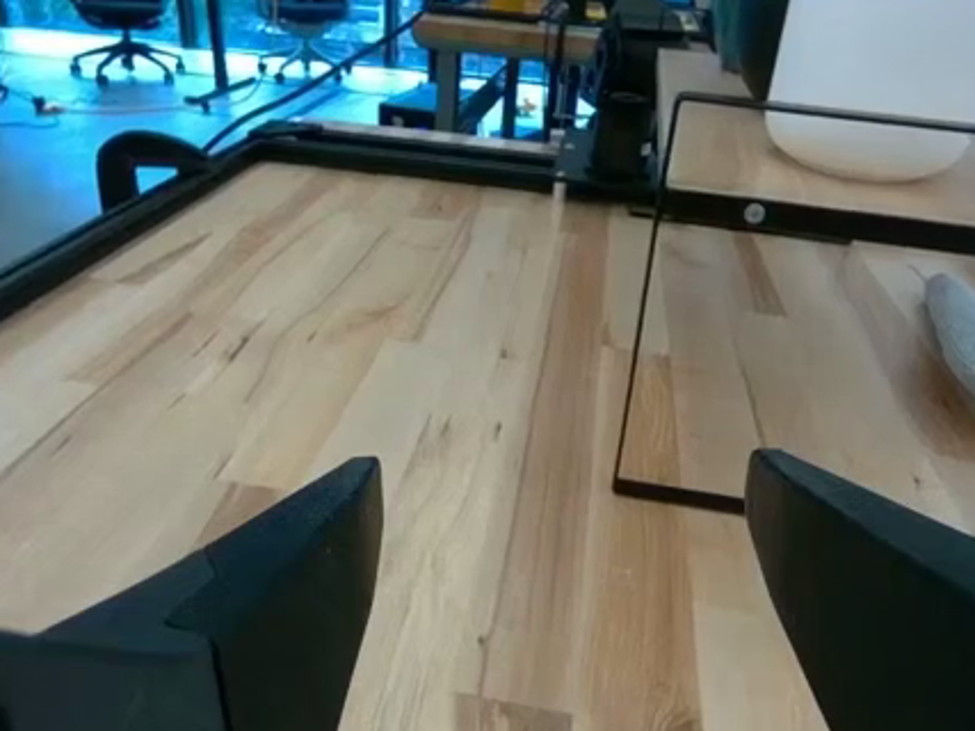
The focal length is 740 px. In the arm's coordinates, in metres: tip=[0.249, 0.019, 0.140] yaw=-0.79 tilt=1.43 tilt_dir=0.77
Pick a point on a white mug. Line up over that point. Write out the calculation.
White mug: pixel (905, 10)
Where the gripper would land: below the picture
Offset right in the picture ≈ 0.140 m
Offset up in the picture ≈ 0.221 m
Picture right, in the arm's axes = (cos(yaw), sin(yaw)) = (cos(-0.79), sin(-0.79)) = (0.704, -0.710)
Picture up, in the arm's axes = (-sin(yaw), cos(yaw)) = (0.710, 0.704)
Move = offset right × picture right + offset up × picture up = 0.140 × (0.704, -0.710) + 0.221 × (0.710, 0.704) = (0.255, 0.056) m
Goal = tip + move = (0.249, 0.019) + (0.255, 0.056) = (0.504, 0.075) m
Distance to move = √(0.255² + 0.056²) = 0.261 m
Lined up before the move (within 0.02 m)? 0.261 ≥ 0.02, so no
